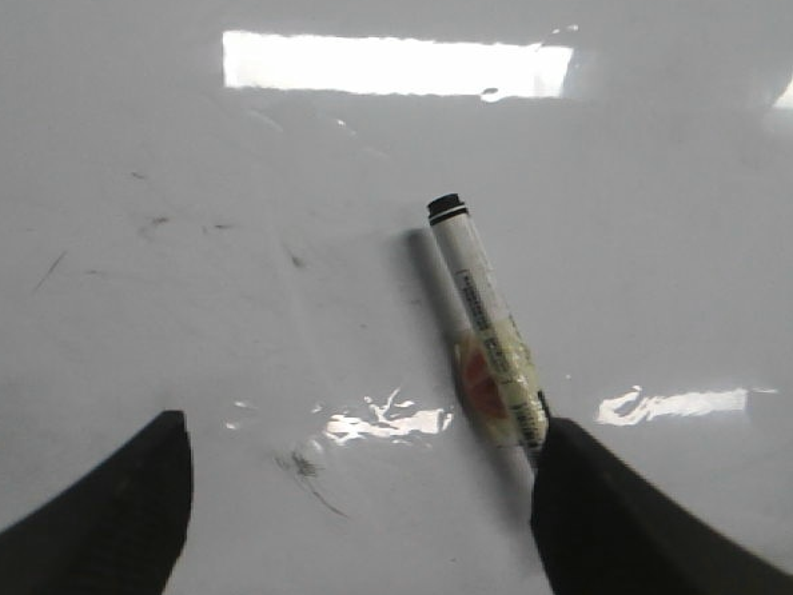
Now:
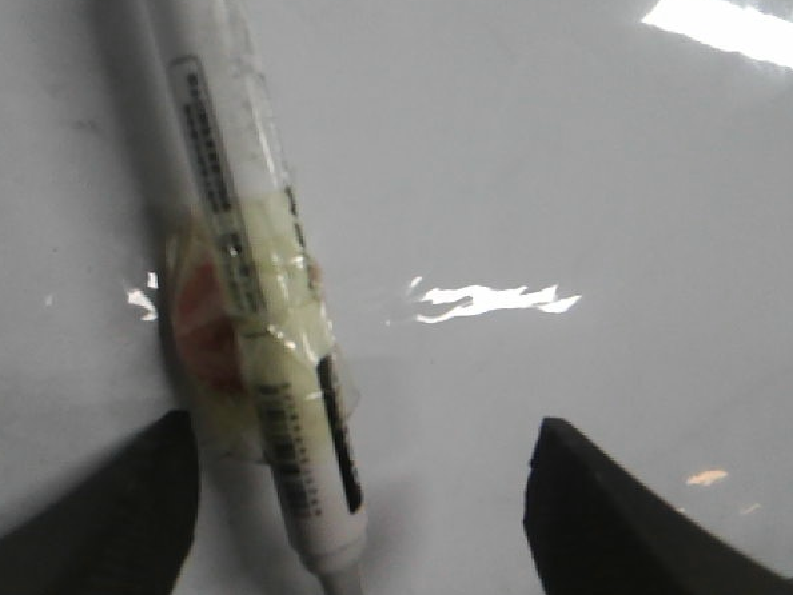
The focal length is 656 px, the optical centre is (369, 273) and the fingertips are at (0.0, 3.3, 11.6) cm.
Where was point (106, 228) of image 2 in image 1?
[428, 345]
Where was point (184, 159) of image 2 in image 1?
[463, 309]
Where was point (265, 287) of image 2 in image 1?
[508, 360]
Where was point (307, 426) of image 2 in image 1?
[538, 421]
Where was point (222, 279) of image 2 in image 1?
[487, 359]
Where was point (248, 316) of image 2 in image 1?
[502, 374]
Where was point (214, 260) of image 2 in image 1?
[482, 351]
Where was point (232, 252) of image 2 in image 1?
[492, 346]
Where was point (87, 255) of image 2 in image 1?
[423, 357]
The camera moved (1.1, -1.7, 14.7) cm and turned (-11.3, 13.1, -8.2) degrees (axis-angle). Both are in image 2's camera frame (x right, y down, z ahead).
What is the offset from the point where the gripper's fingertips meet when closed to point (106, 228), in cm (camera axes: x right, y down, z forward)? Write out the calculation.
In image 1: (428, 345)
Lens distortion: small
Without the rotation = (428, 345) rotated by (11.3, -13.1, 8.2) degrees = (276, 212)
Shift in x = 276 − 106 = 170 px
Pixels from centre = 276 − 369 = -93 px
Depth = (focal length × move right − pixels from centre × move ahead) ÷ shift = (656 × 1.1 − (-93) × 14.7) ÷ 170 = (721.6 − (-1367.1)) ÷ 170 = 2088.7 ÷ 170 = 12.3 cm
Right of the camera = (x − centre x) × depth ÷ focal length = (106 − 369) × 12.3 ÷ 656 = -4.9 cm
Down from the camera = (y − centre y) × depth ÷ focal length = (228 − 273) × 12.3 ÷ 656 = -0.8 cm
Offset = (right, down, depth) − fingertips = (-4.9, -0.8, 12.3) − (0.0, 3.3, 11.6) = (-4.9, -4.1, 0.7) cm
Between the fingers? no
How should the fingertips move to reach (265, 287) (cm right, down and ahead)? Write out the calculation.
In image 1: (508, 360)
Lens distortion: small
Without the rotation = (508, 360) rotated by (11.3, -13.1, 8.2) degrees = (351, 237)
Shift in x = 351 − 265 = 86 px
Pixels from centre = 351 − 369 = -18 px
Depth = (focal length × move right − pixels from centre × move ahead) ÷ shift = (656 × 1.1 − (-18) × 14.7) ÷ 86 = (721.6 − (-264.6)) ÷ 86 = 986.2 ÷ 86 = 11.5 cm
Right of the camera = (x − centre x) × depth ÷ focal length = (265 − 369) × 11.5 ÷ 656 = -1.8 cm
Down from the camera = (y − centre y) × depth ÷ focal length = (287 − 273) × 11.5 ÷ 656 = 0.2 cm
Offset = (right, down, depth) − fingertips = (-1.8, 0.2, 11.5) − (0.0, 3.3, 11.6) = (-1.8, -3.1, -0.1) cm
Between the fingers? no
